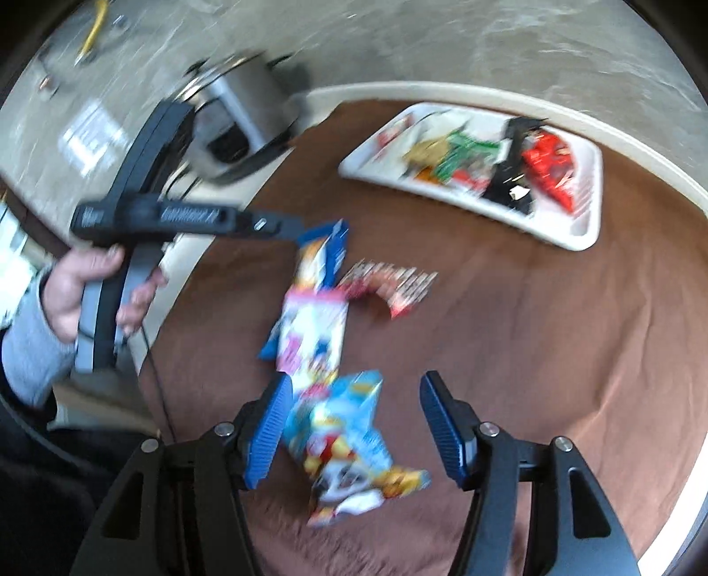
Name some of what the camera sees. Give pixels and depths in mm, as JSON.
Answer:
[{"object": "metal appliance", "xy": [243, 102], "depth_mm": 317}, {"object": "light blue cartoon packet", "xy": [349, 443], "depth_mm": 133}]

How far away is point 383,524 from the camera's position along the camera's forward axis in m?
0.14

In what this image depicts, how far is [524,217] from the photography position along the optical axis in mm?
178

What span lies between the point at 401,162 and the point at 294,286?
17.5cm

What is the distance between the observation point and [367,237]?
0.26m

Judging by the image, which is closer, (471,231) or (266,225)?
(266,225)

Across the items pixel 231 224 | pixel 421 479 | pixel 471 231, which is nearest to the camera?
pixel 421 479

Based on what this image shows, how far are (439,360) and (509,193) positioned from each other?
15.4cm

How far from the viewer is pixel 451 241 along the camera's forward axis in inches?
8.80

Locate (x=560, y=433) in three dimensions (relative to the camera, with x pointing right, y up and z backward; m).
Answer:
(0.138, -0.086, -0.127)

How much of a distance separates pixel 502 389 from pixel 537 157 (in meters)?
0.20

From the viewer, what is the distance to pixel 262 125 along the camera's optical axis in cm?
36.5

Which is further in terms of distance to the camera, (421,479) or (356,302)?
(356,302)

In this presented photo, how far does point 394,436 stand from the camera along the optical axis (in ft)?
0.55

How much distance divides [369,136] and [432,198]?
6.73 inches

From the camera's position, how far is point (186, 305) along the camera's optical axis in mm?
307

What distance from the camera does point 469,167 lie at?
223 mm

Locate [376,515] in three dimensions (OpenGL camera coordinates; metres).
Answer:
(0.014, -0.142, -0.141)
